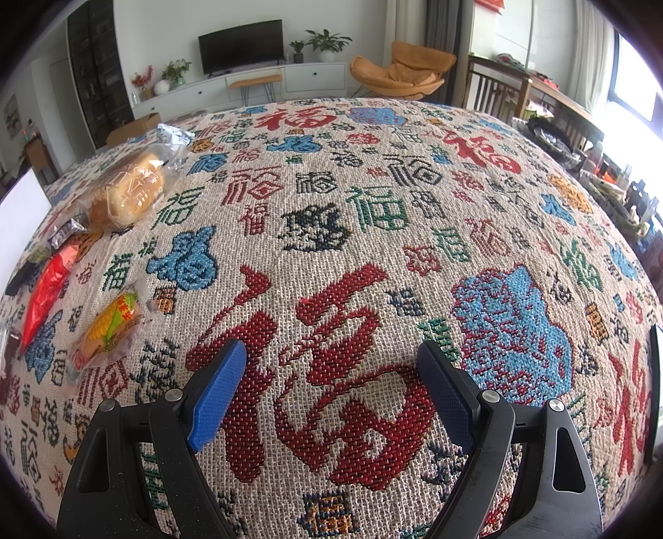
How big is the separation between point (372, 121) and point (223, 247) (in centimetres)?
28.2

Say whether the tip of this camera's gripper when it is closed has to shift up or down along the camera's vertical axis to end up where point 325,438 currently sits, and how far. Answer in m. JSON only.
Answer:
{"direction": "down", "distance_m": 0.033}

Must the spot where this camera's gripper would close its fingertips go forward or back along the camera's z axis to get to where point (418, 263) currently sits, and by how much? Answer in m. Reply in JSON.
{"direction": "forward", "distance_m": 0.023}

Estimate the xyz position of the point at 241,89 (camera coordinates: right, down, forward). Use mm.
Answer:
(-856, -1825, 1934)

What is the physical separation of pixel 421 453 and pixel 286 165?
244 millimetres

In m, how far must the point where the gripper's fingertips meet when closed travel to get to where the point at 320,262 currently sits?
0.050

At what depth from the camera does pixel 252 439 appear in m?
0.092

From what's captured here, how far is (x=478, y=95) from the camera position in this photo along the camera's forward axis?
4.689 ft

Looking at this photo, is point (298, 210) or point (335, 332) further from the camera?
point (298, 210)

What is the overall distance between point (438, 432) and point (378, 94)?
1.906m

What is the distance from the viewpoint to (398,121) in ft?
1.048

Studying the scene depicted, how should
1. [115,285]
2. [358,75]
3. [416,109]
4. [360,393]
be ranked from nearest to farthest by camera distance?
1. [360,393]
2. [115,285]
3. [416,109]
4. [358,75]

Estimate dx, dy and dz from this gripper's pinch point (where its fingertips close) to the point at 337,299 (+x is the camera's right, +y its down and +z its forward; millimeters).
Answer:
(4, -23, 8)

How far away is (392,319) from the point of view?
5.07 inches

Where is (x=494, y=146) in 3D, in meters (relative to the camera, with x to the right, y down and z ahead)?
(0.252, -0.193, 0.292)

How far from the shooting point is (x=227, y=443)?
3.53 inches

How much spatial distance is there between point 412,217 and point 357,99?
1.237 feet

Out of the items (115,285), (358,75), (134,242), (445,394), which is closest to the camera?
(445,394)

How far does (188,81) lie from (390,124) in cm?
288.1

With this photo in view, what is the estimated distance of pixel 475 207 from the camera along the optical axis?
7.37 inches

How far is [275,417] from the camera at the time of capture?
0.324 ft

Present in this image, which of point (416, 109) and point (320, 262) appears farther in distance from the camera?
point (416, 109)

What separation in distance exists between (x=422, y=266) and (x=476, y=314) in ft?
0.147

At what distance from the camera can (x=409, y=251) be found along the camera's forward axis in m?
0.159

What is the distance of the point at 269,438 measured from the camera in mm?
93

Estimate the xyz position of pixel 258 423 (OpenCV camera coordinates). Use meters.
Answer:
(-0.031, 0.066, 0.097)

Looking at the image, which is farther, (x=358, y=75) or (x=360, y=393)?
(x=358, y=75)
